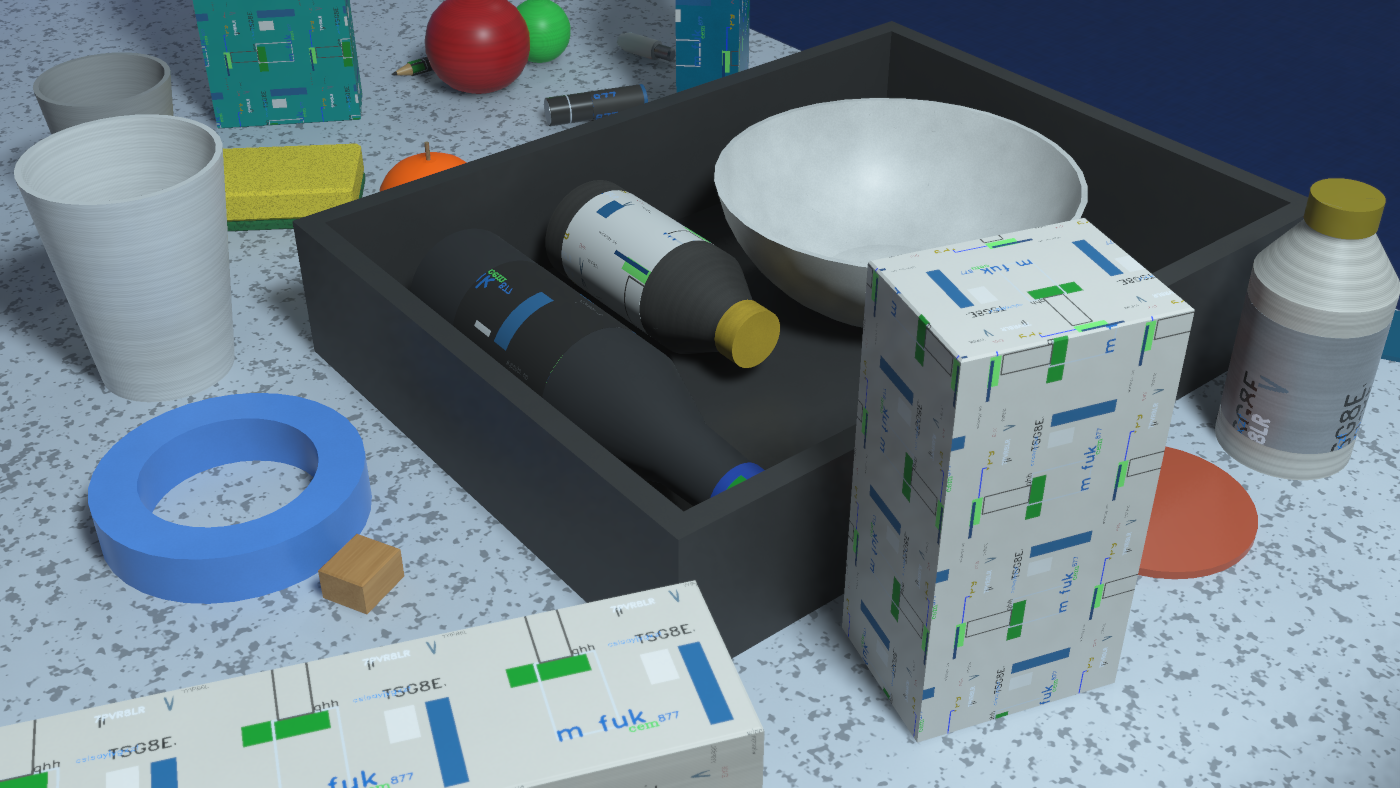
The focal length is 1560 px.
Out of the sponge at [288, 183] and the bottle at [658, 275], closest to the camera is the bottle.
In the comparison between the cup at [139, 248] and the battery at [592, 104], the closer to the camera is the cup.
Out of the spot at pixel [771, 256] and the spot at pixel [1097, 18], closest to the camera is the spot at pixel [771, 256].
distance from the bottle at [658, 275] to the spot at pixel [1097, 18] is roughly 219.7cm
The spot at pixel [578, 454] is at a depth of 59.9cm.
